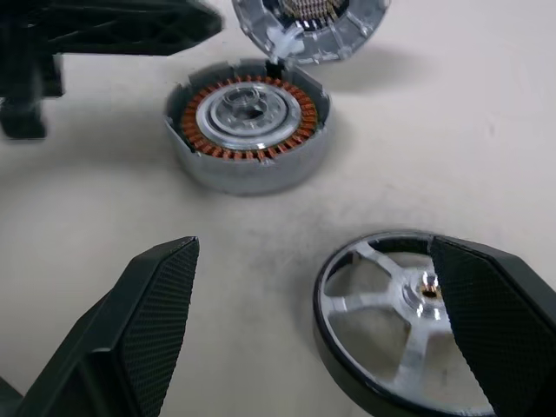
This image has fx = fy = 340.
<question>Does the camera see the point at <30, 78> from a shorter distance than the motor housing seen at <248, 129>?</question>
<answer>Yes.</answer>
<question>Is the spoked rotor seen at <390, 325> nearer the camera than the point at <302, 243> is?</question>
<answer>Yes.</answer>
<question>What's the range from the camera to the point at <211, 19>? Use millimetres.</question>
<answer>156 mm.</answer>
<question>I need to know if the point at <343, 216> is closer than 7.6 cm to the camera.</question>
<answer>No.</answer>
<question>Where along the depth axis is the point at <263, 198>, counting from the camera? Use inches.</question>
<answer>7.2 in.</answer>
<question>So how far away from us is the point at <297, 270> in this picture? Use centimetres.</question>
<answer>15.7 cm.</answer>
